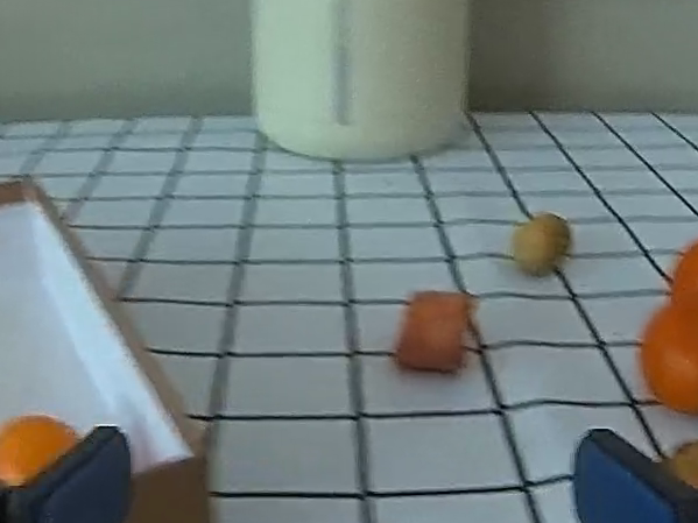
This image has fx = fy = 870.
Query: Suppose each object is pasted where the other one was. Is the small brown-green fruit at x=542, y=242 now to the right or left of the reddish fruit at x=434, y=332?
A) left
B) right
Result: A)
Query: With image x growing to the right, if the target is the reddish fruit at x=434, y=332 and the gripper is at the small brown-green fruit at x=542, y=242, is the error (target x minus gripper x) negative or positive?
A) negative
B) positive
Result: A)
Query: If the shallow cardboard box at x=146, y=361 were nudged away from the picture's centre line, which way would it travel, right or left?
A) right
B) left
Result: B)
